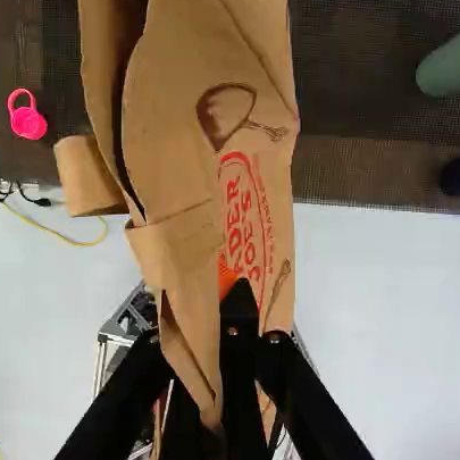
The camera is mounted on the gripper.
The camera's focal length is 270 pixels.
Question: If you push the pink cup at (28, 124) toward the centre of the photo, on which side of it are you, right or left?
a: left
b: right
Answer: a

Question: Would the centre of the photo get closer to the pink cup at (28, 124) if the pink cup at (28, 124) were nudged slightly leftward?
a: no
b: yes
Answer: a

